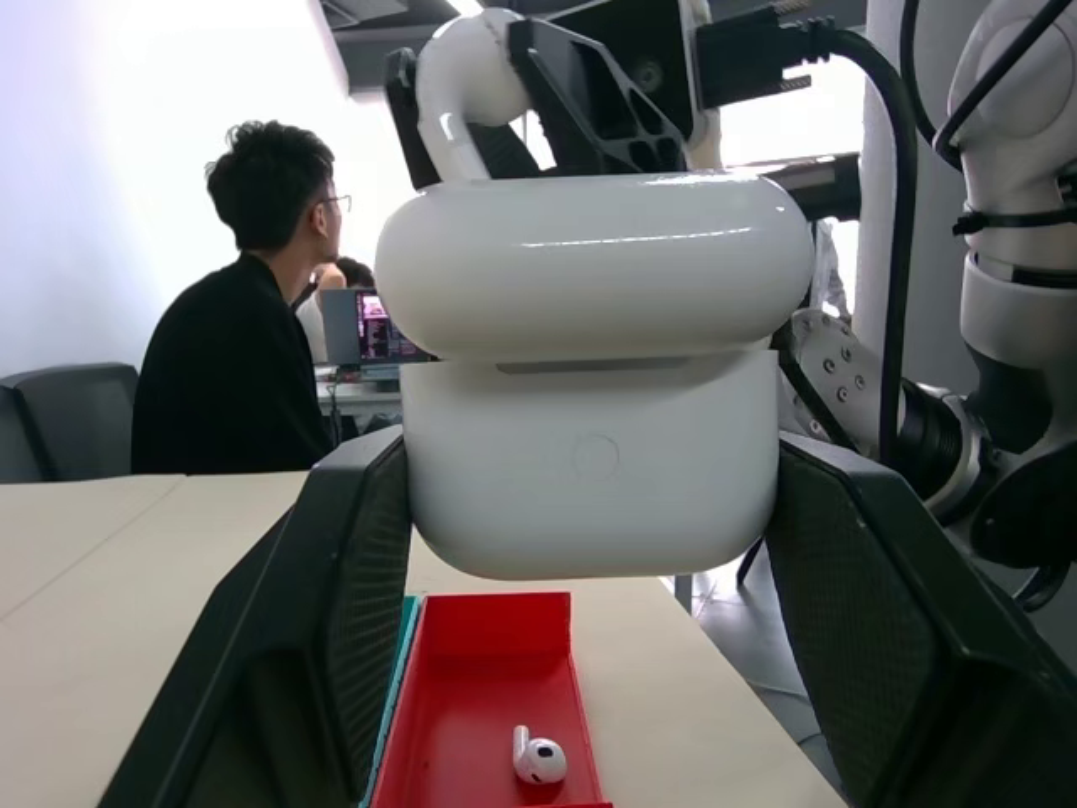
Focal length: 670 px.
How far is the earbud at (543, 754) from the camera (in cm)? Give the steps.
Actual span ≈ 2.3 cm
Edges: (514, 754), (564, 754)
Span in the image = 564 - 514 = 50 px
Distance = focal length * actual span / span in the image = 670 * 2.3 / 50 = 30.8 cm
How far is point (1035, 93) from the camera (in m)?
0.244
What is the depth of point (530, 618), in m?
0.369
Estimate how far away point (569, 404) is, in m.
0.084
